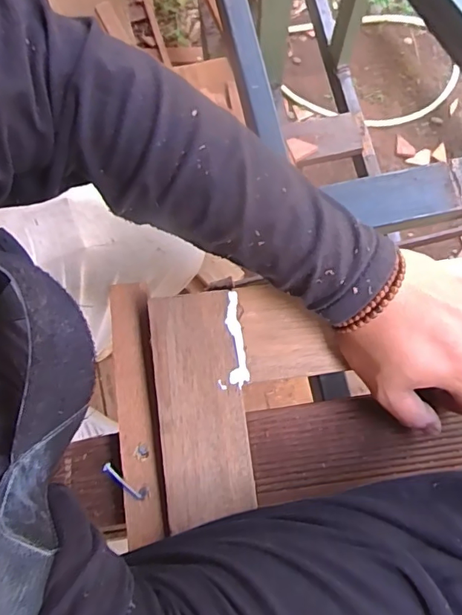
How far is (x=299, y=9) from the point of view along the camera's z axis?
6.384 ft

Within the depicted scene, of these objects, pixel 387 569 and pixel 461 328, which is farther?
pixel 461 328

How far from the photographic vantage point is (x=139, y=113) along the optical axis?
26.2 cm

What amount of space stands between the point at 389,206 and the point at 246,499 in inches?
13.07

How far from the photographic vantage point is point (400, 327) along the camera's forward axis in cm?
29.7

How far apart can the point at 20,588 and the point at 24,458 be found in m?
0.07

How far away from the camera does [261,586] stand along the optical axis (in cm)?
24.9

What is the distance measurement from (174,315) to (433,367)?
178 mm

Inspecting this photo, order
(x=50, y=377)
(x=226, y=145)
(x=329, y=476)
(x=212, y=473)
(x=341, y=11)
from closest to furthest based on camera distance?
(x=50, y=377)
(x=226, y=145)
(x=212, y=473)
(x=329, y=476)
(x=341, y=11)

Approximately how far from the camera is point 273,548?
0.875ft

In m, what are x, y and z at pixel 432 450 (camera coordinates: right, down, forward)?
(0.152, 0.108, 0.363)

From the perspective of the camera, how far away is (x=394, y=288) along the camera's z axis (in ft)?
0.98

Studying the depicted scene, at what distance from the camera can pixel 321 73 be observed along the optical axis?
1.82m

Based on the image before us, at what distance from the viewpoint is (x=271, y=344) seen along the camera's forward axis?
1.125ft

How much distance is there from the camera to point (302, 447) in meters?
0.37

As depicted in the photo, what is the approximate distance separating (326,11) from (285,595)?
1164 mm

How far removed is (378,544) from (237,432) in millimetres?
112

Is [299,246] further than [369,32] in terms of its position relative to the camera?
No

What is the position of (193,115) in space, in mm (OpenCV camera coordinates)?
(-21, -109, 272)

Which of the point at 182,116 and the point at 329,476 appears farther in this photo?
the point at 329,476

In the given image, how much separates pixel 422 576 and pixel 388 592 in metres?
0.02

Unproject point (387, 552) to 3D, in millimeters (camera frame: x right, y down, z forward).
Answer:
(85, 134, 262)

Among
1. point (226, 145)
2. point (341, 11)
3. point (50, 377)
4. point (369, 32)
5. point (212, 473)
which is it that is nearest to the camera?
point (50, 377)
